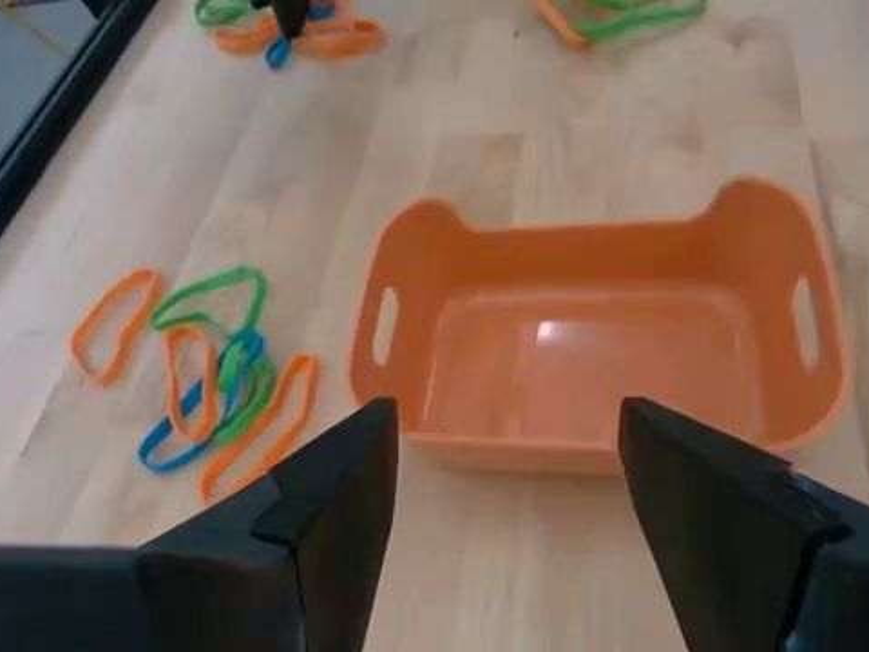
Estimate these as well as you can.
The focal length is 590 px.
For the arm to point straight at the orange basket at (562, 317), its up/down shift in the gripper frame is 2.7 cm down.
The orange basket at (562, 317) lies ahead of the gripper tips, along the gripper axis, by 14.7 cm.
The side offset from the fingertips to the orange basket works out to 3.6 cm to the right.
